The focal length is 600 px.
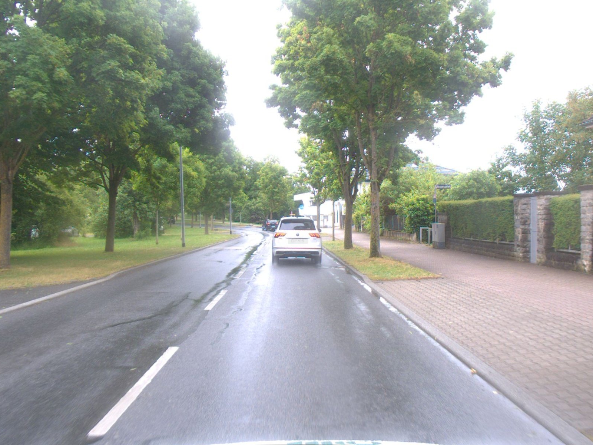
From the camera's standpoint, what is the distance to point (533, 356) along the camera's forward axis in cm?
654

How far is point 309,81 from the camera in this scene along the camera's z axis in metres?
19.2

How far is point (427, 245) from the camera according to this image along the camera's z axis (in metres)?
29.3

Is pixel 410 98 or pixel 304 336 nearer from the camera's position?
pixel 304 336

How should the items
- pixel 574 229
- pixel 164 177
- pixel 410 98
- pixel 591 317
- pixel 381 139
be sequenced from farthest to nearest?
pixel 164 177 > pixel 381 139 > pixel 410 98 > pixel 574 229 > pixel 591 317

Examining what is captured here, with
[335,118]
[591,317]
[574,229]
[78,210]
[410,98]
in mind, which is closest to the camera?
[591,317]

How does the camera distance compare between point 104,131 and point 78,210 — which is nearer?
point 104,131

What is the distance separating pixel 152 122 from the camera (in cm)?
2424

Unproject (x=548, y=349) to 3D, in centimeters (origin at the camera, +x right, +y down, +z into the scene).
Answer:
(286, 137, 677)

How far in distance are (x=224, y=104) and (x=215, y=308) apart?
19736 millimetres

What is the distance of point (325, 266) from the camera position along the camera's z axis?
19.9 meters

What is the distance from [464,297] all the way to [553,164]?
88.1ft

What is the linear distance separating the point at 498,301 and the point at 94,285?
9.04m

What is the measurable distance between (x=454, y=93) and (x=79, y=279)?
1455 centimetres

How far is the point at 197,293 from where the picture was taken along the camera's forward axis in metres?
12.6

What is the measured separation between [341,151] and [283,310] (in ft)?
62.7

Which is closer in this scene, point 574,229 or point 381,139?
point 574,229

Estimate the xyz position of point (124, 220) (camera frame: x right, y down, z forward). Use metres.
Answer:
(-15.92, -0.20, 55.69)

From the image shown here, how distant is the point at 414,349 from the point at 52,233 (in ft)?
121

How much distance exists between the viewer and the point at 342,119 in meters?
23.6

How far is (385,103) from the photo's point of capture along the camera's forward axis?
70.3 feet

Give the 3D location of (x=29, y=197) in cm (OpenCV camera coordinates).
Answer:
(-960, -84, 2159)

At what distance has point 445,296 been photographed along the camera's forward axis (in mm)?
11398
